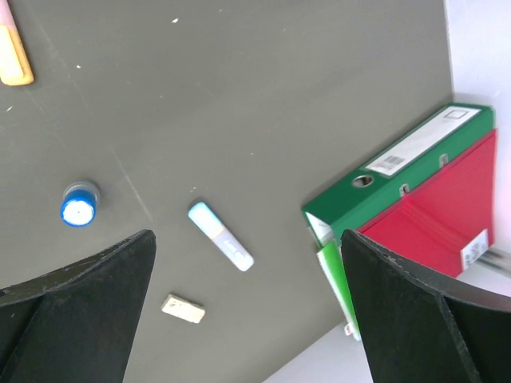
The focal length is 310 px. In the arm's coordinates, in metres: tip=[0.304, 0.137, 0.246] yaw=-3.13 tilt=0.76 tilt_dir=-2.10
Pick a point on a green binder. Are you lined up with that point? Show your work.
Green binder: at (373, 187)
Going straight down, the gripper lands at: (158, 166)
Offset right in the image ≈ 0.264 m
Offset up in the image ≈ -0.033 m
Image right, in the arm's axes = (cos(yaw), sin(yaw)) = (cos(-3.13), sin(-3.13)) = (-1.000, -0.012)
Image up, in the arm's axes = (-sin(yaw), cos(yaw)) = (0.012, -1.000)
Move = offset right · image right + offset up · image up = 0.264 · (-1.000, -0.012) + (-0.033) · (0.012, -1.000) = (-0.264, 0.030) m
New position = tip + move = (0.304, 0.137) + (-0.264, 0.030) = (0.040, 0.167) m
Distance to move = √((-0.264)² + 0.030²) = 0.266 m
Lined up (within 0.02 m)? 0.266 ≥ 0.02, so no
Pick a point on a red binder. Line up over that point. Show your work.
Red binder: at (439, 227)
Going straight down, the gripper lands at: (158, 166)
Offset right in the image ≈ 0.406 m
Offset up in the image ≈ -0.108 m
Image right, in the arm's axes = (cos(yaw), sin(yaw)) = (cos(-3.13), sin(-3.13)) = (-1.000, -0.012)
Image up, in the arm's axes = (-sin(yaw), cos(yaw)) = (0.012, -1.000)
Move = offset right · image right + offset up · image up = 0.406 · (-1.000, -0.012) + (-0.108) · (0.012, -1.000) = (-0.407, 0.103) m
New position = tip + move = (0.304, 0.137) + (-0.407, 0.103) = (-0.103, 0.240) m
Distance to move = √((-0.407)² + 0.103²) = 0.420 m
Lined up before moving (within 0.02 m)? 0.420 ≥ 0.02, so no
